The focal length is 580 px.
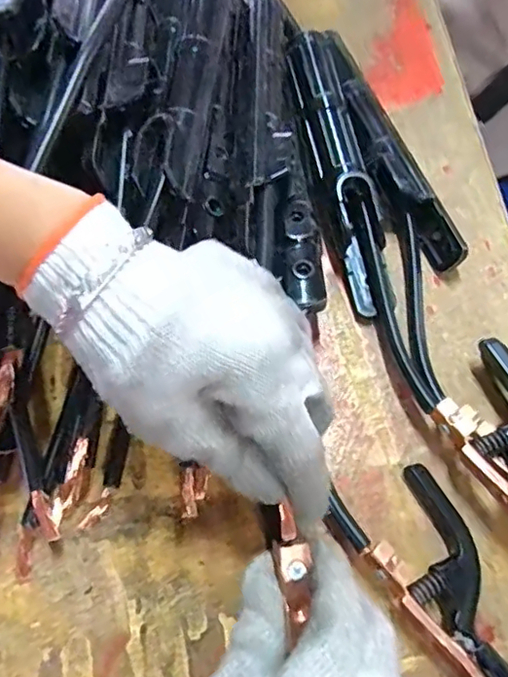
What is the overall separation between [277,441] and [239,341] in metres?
0.04

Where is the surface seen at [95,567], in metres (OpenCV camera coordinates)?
(-0.082, 0.119, 0.302)

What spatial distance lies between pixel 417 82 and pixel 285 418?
0.32m

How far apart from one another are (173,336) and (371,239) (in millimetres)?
188

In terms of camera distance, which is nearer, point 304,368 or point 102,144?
point 304,368

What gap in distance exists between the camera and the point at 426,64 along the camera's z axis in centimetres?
42.5

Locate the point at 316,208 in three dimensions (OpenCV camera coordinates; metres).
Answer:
(0.038, -0.079, 0.349)

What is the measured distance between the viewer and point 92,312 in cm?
21.0

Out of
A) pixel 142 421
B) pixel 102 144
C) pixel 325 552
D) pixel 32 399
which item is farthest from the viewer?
pixel 32 399

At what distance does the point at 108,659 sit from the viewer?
28.6cm

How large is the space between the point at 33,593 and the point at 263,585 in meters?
0.13

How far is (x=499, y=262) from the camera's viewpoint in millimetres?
363

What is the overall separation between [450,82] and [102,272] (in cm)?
32.9

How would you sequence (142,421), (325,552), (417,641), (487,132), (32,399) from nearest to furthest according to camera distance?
(142,421)
(325,552)
(417,641)
(32,399)
(487,132)

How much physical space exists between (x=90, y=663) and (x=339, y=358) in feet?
0.67

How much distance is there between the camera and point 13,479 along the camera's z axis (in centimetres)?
31.7

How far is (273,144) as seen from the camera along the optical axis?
12.82 inches

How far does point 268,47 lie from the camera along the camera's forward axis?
1.183 ft

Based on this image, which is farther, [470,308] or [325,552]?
[470,308]

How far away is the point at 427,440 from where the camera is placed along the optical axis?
1.055ft

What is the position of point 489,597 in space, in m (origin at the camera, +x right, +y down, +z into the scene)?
(0.119, 0.130, 0.285)

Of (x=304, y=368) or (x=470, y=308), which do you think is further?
(x=470, y=308)

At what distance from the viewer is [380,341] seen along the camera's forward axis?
345 millimetres
